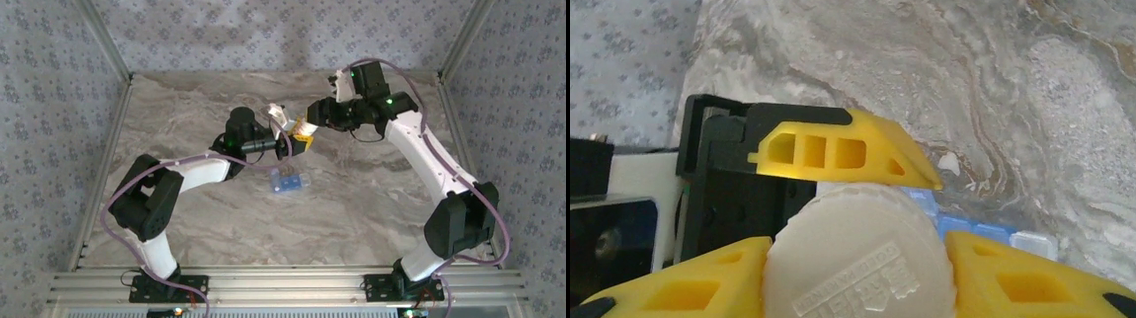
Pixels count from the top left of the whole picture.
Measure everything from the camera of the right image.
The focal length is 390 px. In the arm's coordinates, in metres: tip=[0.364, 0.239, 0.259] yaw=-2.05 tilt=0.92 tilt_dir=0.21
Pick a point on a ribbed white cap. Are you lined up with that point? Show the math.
Ribbed white cap: at (854, 251)
Going straight down, the gripper lands at: (858, 254)
Error right in the picture ≈ 0.009 m
Error up in the picture ≈ 0.002 m
Picture right, in the arm's axes = (cos(yaw), sin(yaw)) = (cos(-2.05), sin(-2.05)) = (-0.461, -0.887)
Picture up, in the arm's axes = (-sin(yaw), cos(yaw)) = (0.887, -0.461)
Move = error right × picture right + error up × picture up = 0.009 × (-0.461, -0.887) + 0.002 × (0.887, -0.461) = (-0.002, -0.009) m
Target = tip + move = (0.364, 0.239) + (-0.002, -0.009) = (0.362, 0.230) m
Distance to move = √((-0.002)² + (-0.009)²) = 0.009 m
Lined up (within 0.02 m)? 0.009 < 0.02, so yes
